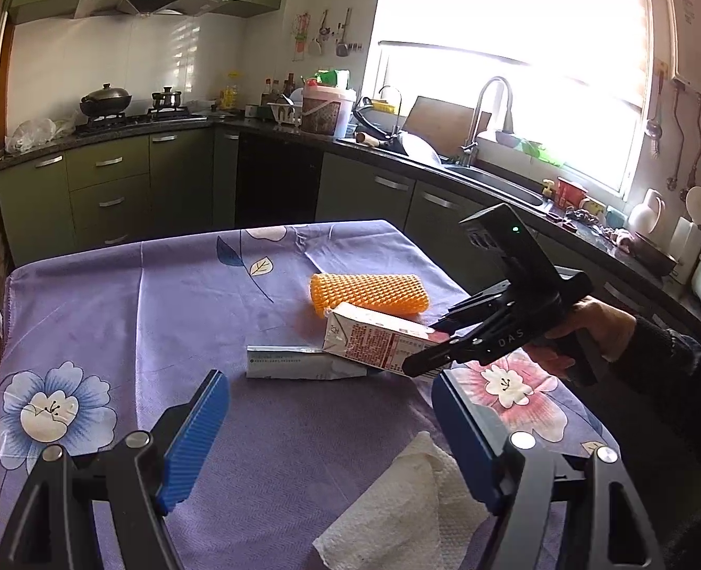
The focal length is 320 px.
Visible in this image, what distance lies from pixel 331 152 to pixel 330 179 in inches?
4.06

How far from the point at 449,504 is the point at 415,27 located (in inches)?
74.43

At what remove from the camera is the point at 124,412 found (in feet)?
0.65

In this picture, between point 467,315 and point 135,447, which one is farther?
point 467,315

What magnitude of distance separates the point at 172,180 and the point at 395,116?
1233mm

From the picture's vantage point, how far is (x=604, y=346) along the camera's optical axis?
23.6 centimetres

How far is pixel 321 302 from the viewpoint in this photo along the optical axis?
346mm

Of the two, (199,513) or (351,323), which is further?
(351,323)

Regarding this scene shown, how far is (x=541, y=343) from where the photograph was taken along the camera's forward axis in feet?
0.80

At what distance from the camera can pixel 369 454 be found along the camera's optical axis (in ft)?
0.73

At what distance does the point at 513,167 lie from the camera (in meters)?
1.20

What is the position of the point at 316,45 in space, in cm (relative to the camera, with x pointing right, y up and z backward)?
(-17.9, 147.5, -157.5)

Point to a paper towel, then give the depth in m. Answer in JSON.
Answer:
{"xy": [395, 532], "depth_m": 0.155}

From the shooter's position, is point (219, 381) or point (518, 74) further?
point (518, 74)

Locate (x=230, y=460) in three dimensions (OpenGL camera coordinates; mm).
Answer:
(-85, -126, -196)

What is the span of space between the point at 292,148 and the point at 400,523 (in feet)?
4.34

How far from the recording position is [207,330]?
0.30 metres

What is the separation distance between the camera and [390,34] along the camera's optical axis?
137.1 centimetres
